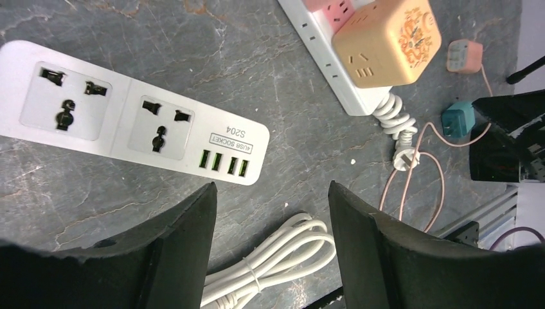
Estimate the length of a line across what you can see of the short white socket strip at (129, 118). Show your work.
True size ≈ 4.8 cm
Endpoints: (121, 159), (137, 80)
Size in the image = √((137 - 121)² + (159 - 80)²) = 81 px
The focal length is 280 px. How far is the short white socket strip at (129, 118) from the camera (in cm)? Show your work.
Depth = focal length × true size / size in the image = 280 × 4.8 / 81 = 16.6 cm
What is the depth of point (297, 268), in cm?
25.8
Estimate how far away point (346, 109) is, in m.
0.292
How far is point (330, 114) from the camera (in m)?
0.289
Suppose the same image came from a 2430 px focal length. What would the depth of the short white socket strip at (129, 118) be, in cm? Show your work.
Depth = focal length × true size / size in the image = 2430 × 4.8 / 81 = 144.0 cm
